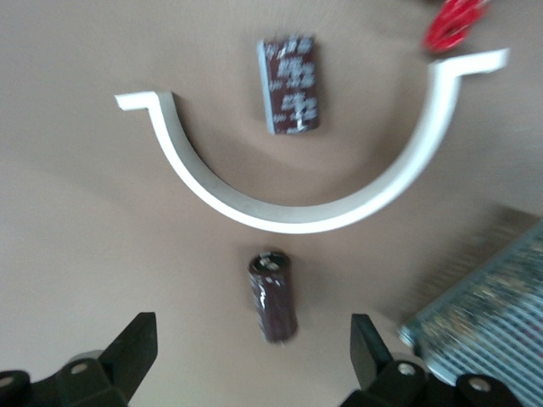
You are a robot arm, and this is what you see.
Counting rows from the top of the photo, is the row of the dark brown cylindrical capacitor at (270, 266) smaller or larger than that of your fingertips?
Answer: smaller
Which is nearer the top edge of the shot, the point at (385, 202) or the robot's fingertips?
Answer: the point at (385, 202)
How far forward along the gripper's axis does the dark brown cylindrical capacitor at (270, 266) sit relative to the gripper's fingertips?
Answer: approx. 6.4 cm
